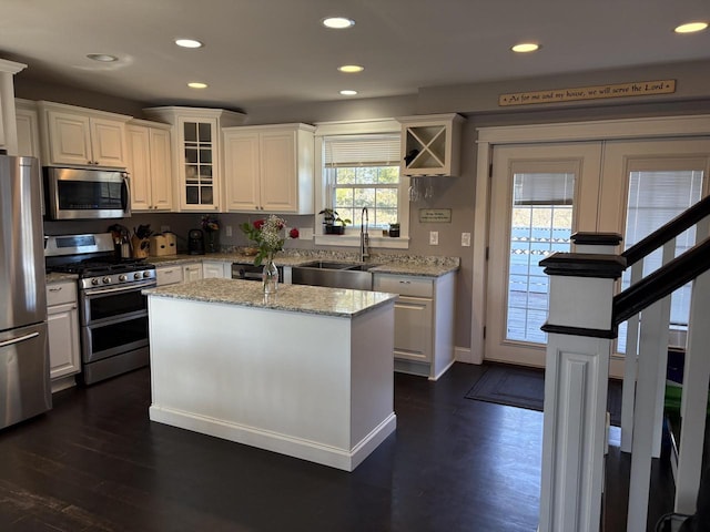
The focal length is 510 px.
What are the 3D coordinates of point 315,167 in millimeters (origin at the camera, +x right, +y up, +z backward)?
(-412, 1027, -5359)

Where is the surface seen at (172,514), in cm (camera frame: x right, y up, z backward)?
(-88, -119, -246)

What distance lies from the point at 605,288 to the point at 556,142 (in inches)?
140

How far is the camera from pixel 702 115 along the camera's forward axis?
3770 mm

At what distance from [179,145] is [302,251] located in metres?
1.69

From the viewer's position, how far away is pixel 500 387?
4172 millimetres

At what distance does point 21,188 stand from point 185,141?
7.49 feet

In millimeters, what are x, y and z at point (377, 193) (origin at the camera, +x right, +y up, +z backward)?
(230, 736, -5191)

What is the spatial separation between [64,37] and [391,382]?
3.01 m

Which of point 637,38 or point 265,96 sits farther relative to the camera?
point 265,96

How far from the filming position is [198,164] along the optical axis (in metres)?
5.50

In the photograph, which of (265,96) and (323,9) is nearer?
(323,9)

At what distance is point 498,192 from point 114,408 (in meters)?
3.57

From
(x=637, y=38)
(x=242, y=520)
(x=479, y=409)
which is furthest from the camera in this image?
(x=479, y=409)

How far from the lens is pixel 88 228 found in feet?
16.0

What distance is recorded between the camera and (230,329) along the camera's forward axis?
316 cm

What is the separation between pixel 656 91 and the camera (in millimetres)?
3760

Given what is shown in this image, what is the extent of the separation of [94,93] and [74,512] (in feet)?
12.8

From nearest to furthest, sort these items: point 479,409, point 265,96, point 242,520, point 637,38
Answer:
point 242,520 → point 637,38 → point 479,409 → point 265,96

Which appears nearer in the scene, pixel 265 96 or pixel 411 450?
pixel 411 450

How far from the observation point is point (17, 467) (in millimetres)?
2898

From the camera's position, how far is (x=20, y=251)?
3.36 m

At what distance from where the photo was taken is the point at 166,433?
10.8 ft
